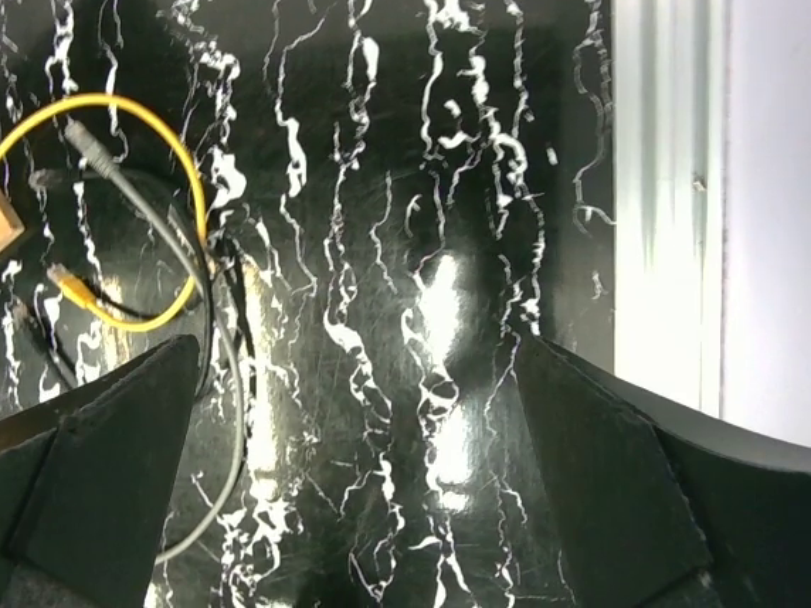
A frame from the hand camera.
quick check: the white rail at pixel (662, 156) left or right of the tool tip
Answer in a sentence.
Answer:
For the white rail at pixel (662, 156), it's right.
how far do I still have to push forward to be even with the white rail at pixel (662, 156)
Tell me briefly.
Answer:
18.6 centimetres in the pointing direction.
